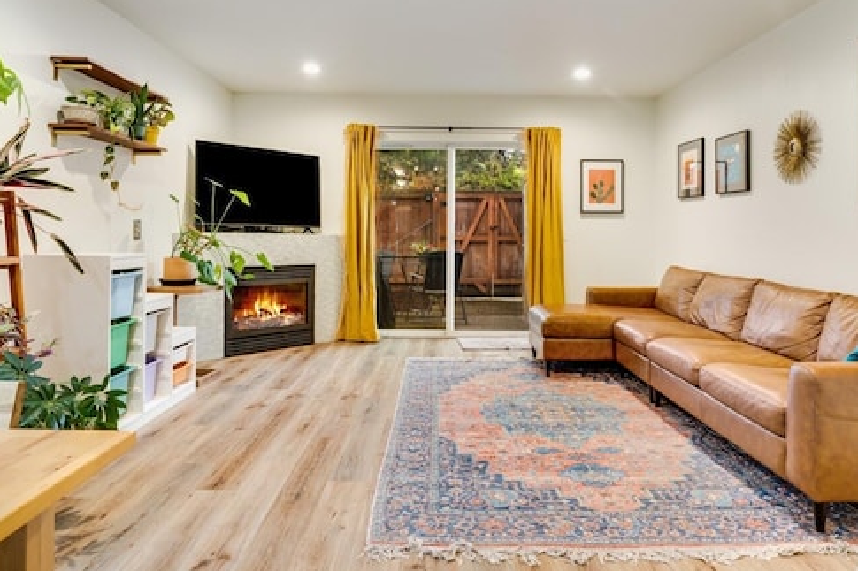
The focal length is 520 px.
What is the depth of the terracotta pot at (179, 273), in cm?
376.6
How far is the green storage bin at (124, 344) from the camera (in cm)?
300.9
